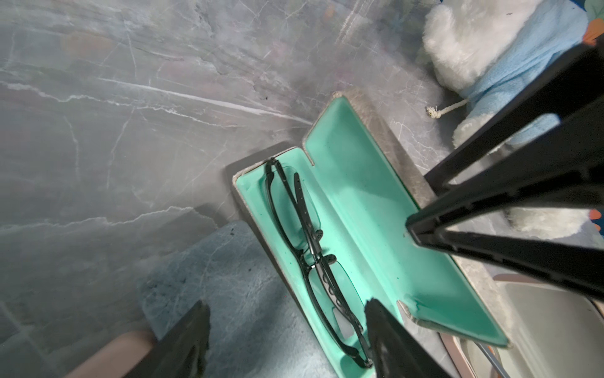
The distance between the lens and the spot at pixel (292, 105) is 0.21 m.
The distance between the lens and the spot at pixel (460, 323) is 0.13 m.
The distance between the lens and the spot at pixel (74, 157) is 0.14 m.
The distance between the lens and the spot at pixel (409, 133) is 0.26 m.
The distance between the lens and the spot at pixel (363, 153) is 0.13 m.
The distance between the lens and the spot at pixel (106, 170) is 0.14 m.
